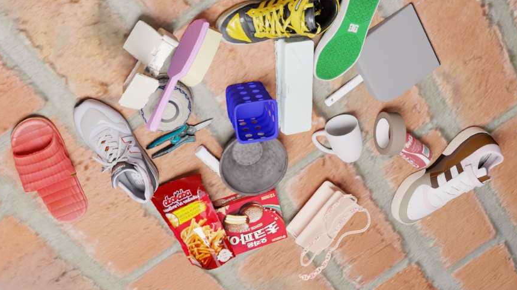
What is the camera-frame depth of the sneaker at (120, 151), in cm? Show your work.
Edge pixels: (83, 99), (148, 201)
Actual size across the line of sight ~ 23.3 cm
Size in pixels = sqrt((148 - 83)**2 + (201 - 99)**2) = 121 px
Focal length ~ 550 px
Depth = focal length * actual size / size in pixels = 550 * 23.3 / 121 = 105.9 cm
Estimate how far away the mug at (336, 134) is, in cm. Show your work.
Edge pixels: (311, 138), (362, 138)
Actual size across the line of sight ~ 11.0 cm
Size in pixels = 362 - 311 = 51 px
Depth = focal length * actual size / size in pixels = 550 * 11.0 / 51 = 118.6 cm
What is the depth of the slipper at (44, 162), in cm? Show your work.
Edge pixels: (26, 117), (67, 221)
Actual size across the line of sight ~ 22.1 cm
Size in pixels = sqrt((67 - 26)**2 + (221 - 117)**2) = 112 px
Depth = focal length * actual size / size in pixels = 550 * 22.1 / 112 = 108.5 cm
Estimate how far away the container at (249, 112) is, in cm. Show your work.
Edge pixels: (252, 81), (252, 143)
Actual size across the line of sight ~ 12.2 cm
Size in pixels = 143 - 81 = 62 px
Depth = focal length * actual size / size in pixels = 550 * 12.2 / 62 = 108.2 cm
